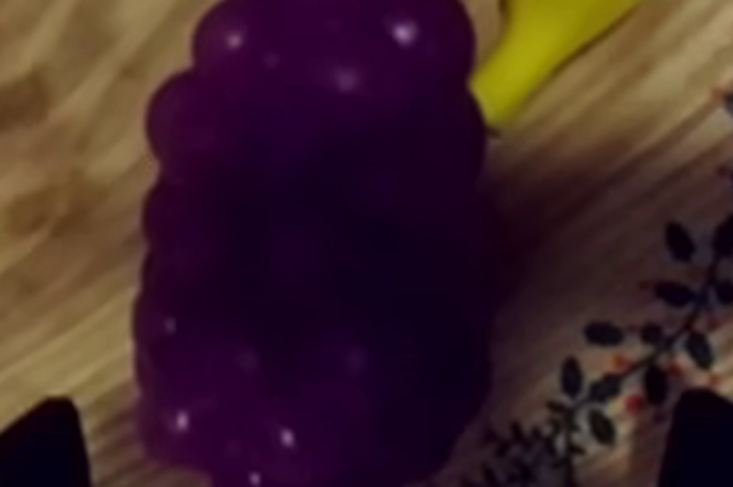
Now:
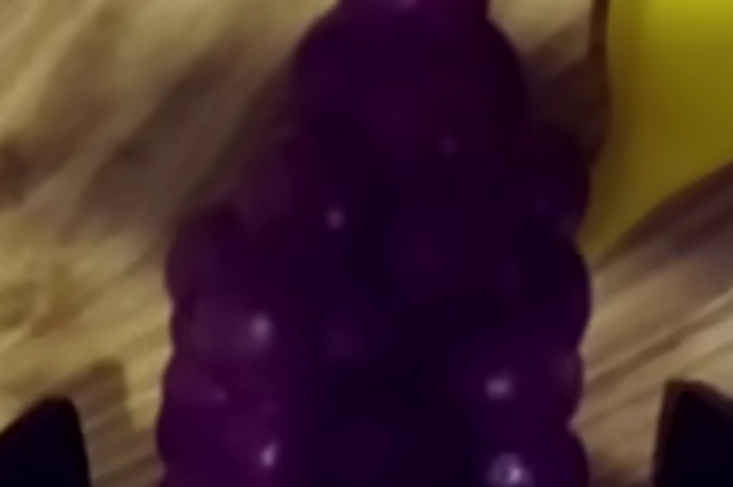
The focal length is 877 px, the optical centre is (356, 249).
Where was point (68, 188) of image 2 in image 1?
[83, 104]
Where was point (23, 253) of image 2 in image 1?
[46, 163]
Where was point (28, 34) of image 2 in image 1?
out of view
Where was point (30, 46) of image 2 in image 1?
out of view
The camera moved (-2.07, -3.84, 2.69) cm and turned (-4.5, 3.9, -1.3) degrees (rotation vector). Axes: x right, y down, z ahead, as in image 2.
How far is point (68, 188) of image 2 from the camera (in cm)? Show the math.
Same point in image 1: (83, 104)
Lens distortion: too large to triangulate
Depth ≈ 15.9 cm
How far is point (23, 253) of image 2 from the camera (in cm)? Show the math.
Same point in image 1: (46, 163)
Lens distortion: too large to triangulate
Depth ≈ 16.4 cm
